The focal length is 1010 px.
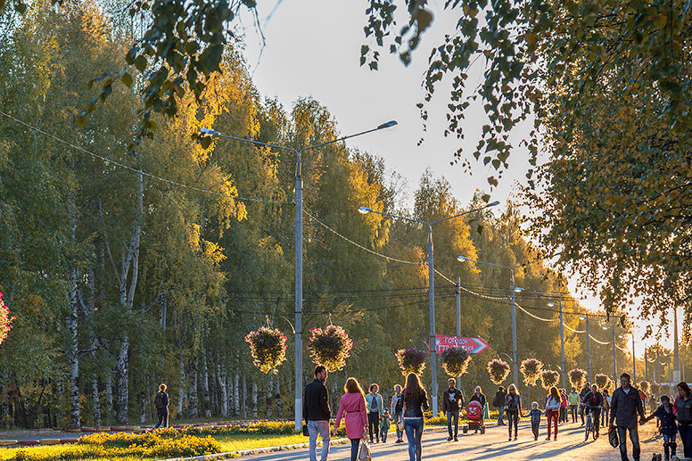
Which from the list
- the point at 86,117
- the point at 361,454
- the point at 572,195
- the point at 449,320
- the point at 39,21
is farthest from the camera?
the point at 449,320

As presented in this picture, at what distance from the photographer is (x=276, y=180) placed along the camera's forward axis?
57.0 meters

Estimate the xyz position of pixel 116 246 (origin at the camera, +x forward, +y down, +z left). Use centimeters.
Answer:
(4793, 77, 1100)

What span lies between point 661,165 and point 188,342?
148 feet

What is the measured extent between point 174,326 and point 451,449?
26.2m

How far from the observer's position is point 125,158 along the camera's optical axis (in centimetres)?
4517

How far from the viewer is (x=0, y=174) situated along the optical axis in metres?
34.6

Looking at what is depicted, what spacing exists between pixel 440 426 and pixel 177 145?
17.5m

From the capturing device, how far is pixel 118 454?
22471mm

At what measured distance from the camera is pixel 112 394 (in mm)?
56882

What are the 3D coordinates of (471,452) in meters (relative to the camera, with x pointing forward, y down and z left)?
(26.15, 5.81, -3.27)

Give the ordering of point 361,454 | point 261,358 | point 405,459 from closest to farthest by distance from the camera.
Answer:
point 361,454 < point 405,459 < point 261,358

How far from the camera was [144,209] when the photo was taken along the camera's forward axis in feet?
153

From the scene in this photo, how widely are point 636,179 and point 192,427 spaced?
28.3 meters

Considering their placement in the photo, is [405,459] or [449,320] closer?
[405,459]

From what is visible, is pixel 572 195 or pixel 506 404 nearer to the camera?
pixel 572 195

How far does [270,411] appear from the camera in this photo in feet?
214

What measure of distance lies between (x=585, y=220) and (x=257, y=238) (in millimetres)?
40276

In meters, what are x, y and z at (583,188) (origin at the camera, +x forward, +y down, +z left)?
(15.43, -0.63, -3.61)

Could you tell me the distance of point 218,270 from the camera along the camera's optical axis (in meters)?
48.6

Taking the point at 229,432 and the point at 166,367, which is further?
the point at 166,367

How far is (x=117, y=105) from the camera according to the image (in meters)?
46.0

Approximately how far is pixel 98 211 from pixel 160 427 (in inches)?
596
